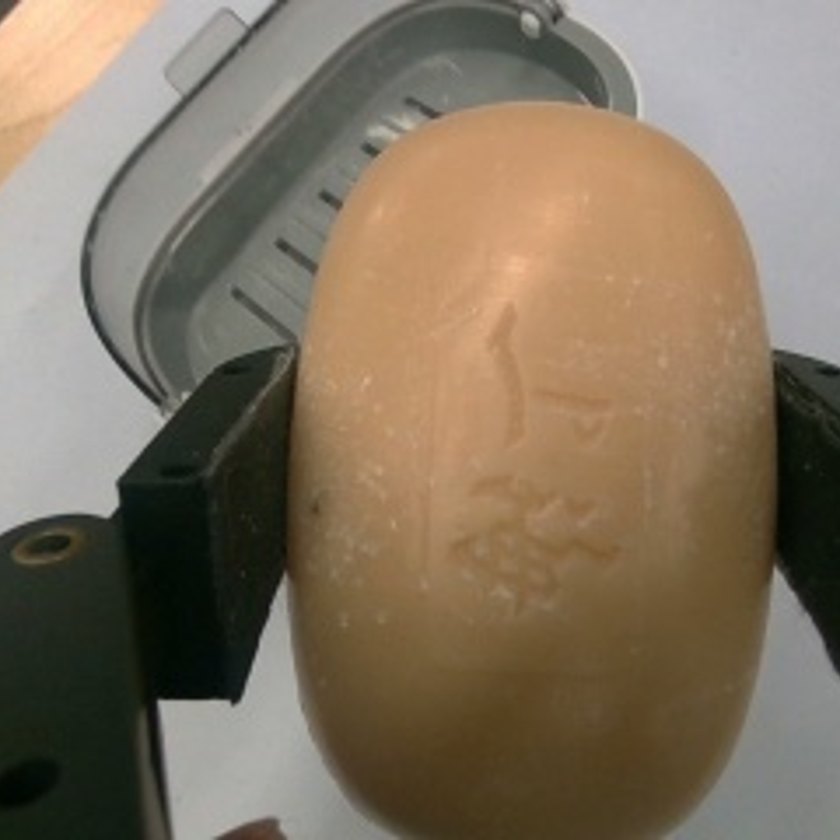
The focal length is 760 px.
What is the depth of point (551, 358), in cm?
8.3
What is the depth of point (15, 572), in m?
0.069
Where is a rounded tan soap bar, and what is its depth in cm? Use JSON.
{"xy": [533, 428], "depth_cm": 8.1}
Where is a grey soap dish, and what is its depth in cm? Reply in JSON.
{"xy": [348, 68], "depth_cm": 18.7}
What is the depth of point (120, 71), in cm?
23.5
